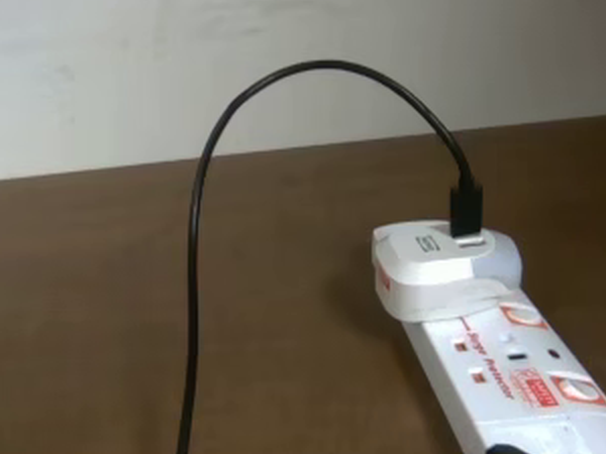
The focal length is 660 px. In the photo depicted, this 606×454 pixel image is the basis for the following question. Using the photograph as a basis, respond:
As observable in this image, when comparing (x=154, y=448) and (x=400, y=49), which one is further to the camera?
(x=400, y=49)

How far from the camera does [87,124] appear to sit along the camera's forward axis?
588mm

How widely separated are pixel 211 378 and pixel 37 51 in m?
0.355

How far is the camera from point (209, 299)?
42.5 centimetres

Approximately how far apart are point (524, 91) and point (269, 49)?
24.3cm

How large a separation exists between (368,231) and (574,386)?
20.6 centimetres

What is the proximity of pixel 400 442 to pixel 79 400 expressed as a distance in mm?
167

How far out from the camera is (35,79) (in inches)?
21.96

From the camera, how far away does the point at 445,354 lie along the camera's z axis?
33.8 centimetres

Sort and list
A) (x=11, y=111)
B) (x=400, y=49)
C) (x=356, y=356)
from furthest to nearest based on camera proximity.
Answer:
(x=400, y=49) → (x=11, y=111) → (x=356, y=356)

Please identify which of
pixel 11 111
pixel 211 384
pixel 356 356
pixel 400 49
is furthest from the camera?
pixel 400 49

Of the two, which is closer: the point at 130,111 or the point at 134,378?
the point at 134,378

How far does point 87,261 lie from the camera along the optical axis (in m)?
0.466

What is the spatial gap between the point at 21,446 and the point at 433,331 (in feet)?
0.714

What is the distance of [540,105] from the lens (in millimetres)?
672

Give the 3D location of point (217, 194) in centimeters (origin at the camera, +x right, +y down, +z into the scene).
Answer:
(-7.5, -2.8, 56.0)

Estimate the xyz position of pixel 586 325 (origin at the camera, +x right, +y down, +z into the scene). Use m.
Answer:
(0.155, 0.056, 0.405)

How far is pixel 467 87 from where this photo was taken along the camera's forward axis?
64.8 centimetres

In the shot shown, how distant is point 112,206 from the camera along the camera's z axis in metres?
0.540

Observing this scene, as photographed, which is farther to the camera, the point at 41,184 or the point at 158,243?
the point at 41,184

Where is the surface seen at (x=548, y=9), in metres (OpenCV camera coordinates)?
(0.208, -0.190, 0.627)

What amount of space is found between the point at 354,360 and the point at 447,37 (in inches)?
14.12

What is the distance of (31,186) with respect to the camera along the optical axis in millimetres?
580
